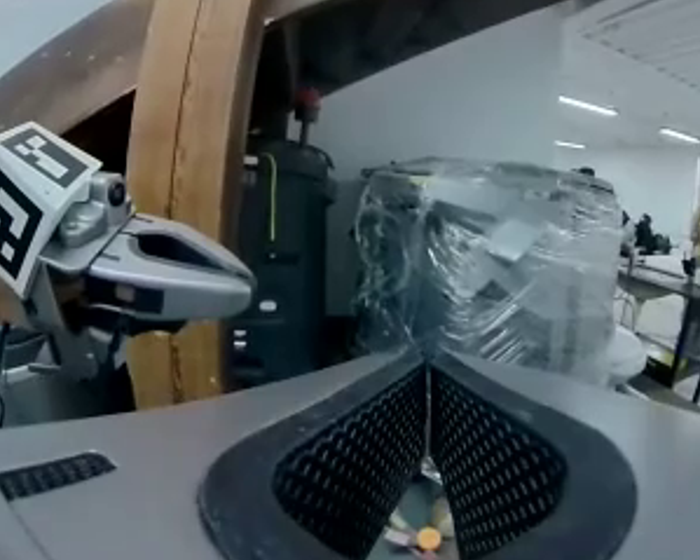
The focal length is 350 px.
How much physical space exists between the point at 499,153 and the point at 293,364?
170.4 centimetres

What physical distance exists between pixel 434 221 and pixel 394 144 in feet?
4.201

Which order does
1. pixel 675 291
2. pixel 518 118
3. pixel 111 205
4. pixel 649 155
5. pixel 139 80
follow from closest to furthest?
pixel 111 205
pixel 139 80
pixel 675 291
pixel 518 118
pixel 649 155

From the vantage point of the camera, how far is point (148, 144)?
1.614 ft

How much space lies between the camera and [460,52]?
5.732ft

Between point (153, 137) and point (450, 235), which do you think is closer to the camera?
point (153, 137)

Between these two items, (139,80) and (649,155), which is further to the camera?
(649,155)

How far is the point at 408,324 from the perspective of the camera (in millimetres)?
899

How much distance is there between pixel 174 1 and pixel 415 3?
811 mm

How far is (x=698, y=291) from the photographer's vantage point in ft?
4.743

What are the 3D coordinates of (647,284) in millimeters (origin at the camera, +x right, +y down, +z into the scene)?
(1823, 139, 1766)

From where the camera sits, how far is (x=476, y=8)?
3.902ft

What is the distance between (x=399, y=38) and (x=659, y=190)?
5563 mm

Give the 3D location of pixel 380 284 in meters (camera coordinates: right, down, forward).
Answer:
(0.084, 0.015, 1.006)

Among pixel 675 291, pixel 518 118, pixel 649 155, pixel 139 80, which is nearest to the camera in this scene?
pixel 139 80

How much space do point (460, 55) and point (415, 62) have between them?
305mm

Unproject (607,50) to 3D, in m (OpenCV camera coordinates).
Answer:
(2.524, -2.185, 2.381)

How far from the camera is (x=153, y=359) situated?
597mm

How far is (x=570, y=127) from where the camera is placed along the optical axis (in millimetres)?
3669

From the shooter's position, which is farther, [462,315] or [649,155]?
[649,155]

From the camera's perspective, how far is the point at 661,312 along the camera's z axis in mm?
2603

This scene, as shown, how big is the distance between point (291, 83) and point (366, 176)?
0.863 metres

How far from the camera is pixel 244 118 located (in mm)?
571
